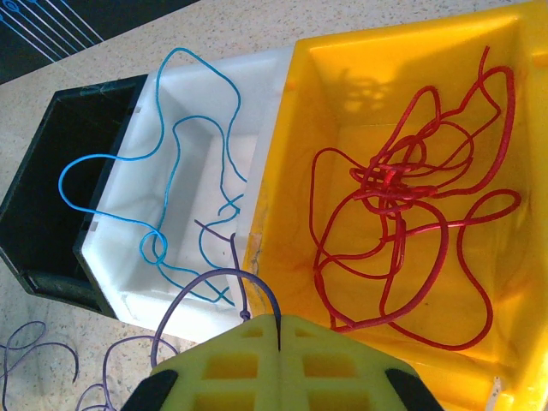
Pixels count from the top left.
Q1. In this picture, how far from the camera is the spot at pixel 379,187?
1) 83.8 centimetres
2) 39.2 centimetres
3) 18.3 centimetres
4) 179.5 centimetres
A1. 3

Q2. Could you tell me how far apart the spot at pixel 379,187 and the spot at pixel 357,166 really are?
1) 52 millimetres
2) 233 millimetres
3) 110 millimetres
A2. 1

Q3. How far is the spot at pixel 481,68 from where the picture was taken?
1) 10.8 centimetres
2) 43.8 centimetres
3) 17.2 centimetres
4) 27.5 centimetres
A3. 3

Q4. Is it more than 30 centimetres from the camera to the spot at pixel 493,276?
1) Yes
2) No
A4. 2

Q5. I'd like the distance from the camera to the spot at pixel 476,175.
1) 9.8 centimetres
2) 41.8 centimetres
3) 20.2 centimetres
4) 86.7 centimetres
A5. 3

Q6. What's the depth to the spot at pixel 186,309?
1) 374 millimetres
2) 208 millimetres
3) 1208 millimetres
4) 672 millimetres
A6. 2

